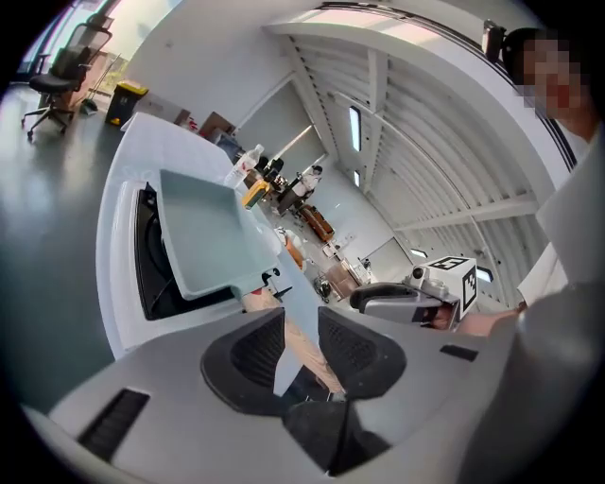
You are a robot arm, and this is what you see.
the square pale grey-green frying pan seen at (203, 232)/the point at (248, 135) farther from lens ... The point at (248, 135)
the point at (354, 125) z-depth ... 1.97 m
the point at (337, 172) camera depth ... 4.58 m
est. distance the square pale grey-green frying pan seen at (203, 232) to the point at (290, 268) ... 0.38 m
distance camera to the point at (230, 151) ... 2.32 m
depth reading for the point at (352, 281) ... 3.16 m
